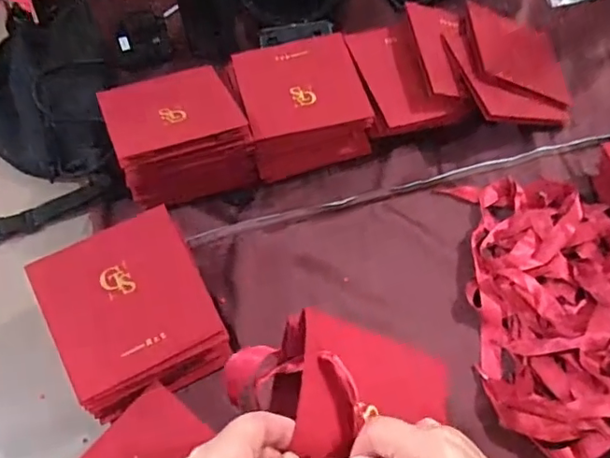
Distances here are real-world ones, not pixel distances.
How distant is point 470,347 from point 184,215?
349 millimetres

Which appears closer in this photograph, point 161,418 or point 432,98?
point 161,418

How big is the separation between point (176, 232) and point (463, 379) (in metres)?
0.326

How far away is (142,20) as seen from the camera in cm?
76.1

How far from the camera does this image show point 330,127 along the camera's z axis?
635 millimetres

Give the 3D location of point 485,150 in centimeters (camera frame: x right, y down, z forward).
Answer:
(22.8, -9.9, 69.5)

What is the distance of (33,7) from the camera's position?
2.325 feet

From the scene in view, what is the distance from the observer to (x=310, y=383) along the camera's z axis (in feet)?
1.179

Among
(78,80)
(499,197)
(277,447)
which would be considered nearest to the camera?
(277,447)

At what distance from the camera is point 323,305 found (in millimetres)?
591

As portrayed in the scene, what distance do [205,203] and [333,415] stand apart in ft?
1.195

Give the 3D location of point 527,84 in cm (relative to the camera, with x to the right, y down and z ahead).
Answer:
(27.8, -18.0, 68.7)

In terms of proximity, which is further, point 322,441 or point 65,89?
point 65,89

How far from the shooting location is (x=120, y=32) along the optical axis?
29.59 inches

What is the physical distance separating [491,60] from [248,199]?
344 mm

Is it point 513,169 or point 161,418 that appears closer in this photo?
point 161,418

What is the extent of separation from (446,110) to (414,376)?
1.175 feet

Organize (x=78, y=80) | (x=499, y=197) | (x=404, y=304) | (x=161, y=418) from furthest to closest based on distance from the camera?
(x=78, y=80), (x=499, y=197), (x=404, y=304), (x=161, y=418)

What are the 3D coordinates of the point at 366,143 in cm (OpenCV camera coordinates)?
(7.6, -10.5, 67.9)

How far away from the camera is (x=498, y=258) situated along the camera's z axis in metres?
0.612

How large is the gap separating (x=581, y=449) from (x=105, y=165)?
584 millimetres

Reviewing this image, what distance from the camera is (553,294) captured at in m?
0.575

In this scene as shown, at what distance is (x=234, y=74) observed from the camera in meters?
0.664
